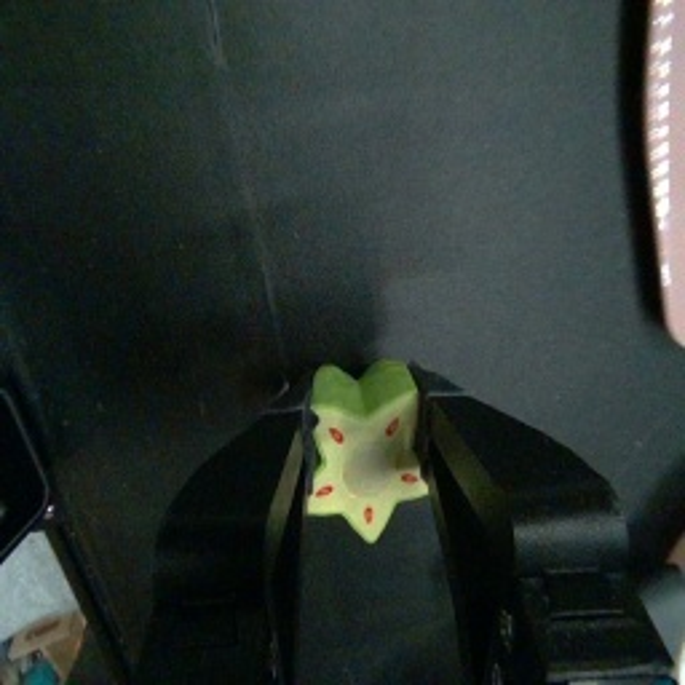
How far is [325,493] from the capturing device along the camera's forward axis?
0.415 feet

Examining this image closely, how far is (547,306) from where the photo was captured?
0.527 ft

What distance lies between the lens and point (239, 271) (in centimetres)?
14.6

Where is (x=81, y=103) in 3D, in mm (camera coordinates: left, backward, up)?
(82, -129, 55)

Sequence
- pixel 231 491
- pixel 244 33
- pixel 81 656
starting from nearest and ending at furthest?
1. pixel 231 491
2. pixel 244 33
3. pixel 81 656

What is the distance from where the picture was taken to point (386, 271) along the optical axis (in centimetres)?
15.1

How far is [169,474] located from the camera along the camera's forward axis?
6.41 inches

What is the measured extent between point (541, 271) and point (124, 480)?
0.170 m

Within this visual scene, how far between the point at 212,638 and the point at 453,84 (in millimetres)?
135

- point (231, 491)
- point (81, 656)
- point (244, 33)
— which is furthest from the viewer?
point (81, 656)

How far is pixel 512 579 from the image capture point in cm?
7.4

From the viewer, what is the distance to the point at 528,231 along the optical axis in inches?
6.00

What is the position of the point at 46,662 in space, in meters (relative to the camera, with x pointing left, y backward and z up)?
(0.128, -0.179, -0.104)

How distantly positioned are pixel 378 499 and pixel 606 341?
0.108 metres

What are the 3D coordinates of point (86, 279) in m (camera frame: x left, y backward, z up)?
(0.088, -0.142, 0.016)

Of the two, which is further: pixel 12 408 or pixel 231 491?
pixel 12 408

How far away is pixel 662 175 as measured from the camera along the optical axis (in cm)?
14.7

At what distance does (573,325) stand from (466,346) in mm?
43

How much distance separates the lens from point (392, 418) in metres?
0.124

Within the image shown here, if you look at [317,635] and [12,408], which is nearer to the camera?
[12,408]

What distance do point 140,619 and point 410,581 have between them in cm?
11.9

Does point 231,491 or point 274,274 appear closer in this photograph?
point 231,491

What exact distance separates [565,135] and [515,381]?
7.0 centimetres
